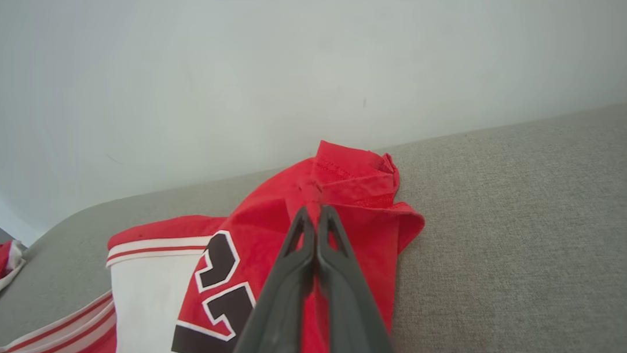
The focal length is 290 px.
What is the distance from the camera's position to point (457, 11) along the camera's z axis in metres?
0.333

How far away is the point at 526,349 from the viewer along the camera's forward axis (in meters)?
0.118

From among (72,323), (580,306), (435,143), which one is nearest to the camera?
(580,306)

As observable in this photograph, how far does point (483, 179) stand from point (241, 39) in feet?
1.184

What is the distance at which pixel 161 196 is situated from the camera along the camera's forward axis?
1.169 feet

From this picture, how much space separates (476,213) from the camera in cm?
18.6

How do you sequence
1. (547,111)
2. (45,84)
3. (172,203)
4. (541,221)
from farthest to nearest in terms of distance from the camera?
(45,84) > (547,111) > (172,203) > (541,221)

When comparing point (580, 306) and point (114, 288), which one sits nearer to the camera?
point (580, 306)

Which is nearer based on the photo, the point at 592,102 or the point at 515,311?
the point at 515,311

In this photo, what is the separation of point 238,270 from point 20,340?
156mm

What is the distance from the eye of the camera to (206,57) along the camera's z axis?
436mm

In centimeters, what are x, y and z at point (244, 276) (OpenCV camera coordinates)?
(-3.9, 5.7, 16.5)

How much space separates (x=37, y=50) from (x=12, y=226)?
661 millimetres

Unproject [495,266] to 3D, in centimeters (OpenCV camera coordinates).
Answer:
(10.1, 5.0, 15.2)

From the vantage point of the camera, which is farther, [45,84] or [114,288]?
[45,84]

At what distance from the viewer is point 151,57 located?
45.5 cm

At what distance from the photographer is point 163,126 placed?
53.4 cm

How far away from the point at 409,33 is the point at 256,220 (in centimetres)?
31.4

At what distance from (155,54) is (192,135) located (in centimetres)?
14.4

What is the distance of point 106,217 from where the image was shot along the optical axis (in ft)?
1.148

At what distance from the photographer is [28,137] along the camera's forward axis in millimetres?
632

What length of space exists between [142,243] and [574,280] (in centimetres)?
28.0

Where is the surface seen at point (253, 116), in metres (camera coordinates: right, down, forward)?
(-0.098, -0.099, 0.483)
